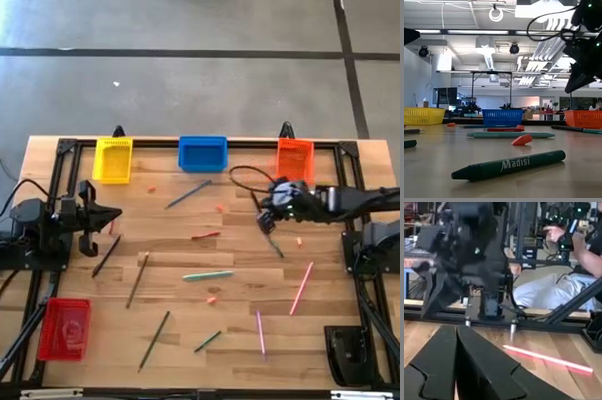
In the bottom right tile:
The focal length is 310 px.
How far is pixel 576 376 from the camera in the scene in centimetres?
58.8

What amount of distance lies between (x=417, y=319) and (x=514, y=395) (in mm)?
744

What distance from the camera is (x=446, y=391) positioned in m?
0.061

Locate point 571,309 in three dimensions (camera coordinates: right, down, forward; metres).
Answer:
(0.155, 0.019, 0.798)

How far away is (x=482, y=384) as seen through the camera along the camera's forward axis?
0.238 ft

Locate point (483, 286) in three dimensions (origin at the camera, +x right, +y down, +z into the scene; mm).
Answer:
(-34, -24, 524)

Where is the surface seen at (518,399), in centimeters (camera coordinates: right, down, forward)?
(0.2, 1.8, 6.2)

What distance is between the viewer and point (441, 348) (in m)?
0.083

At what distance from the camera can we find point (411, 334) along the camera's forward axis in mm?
682

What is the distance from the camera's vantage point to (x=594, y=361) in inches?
25.81

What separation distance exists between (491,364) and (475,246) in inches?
16.55

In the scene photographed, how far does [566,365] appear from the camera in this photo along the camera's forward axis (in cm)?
62.5

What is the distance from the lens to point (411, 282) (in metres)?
1.966

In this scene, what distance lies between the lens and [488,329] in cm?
76.0
